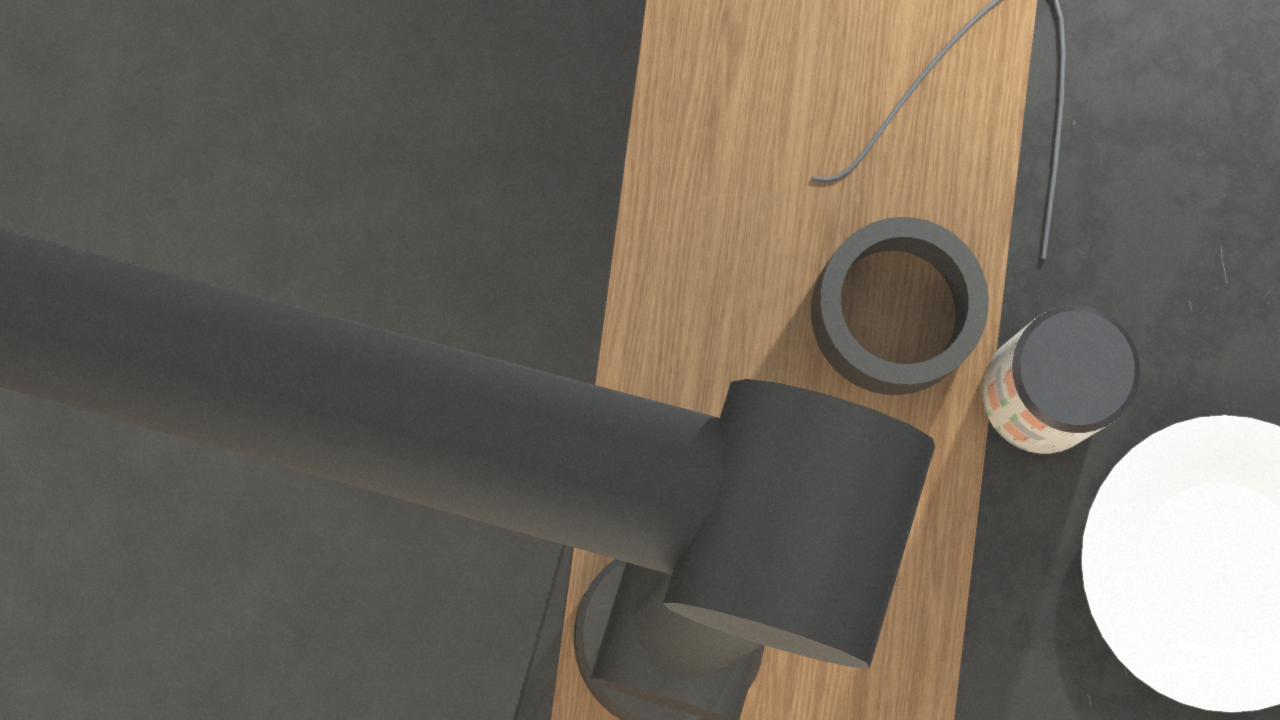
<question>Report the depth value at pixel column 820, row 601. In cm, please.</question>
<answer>131 cm</answer>
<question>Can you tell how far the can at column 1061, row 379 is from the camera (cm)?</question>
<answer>197 cm</answer>
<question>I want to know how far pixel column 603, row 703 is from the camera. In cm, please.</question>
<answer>201 cm</answer>
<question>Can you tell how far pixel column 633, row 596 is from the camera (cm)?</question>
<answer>187 cm</answer>
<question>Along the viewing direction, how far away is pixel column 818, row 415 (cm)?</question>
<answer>132 cm</answer>
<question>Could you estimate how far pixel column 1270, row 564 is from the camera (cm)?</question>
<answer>208 cm</answer>
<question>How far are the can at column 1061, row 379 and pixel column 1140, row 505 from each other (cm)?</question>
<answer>14 cm</answer>
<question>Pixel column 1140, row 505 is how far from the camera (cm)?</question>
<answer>207 cm</answer>
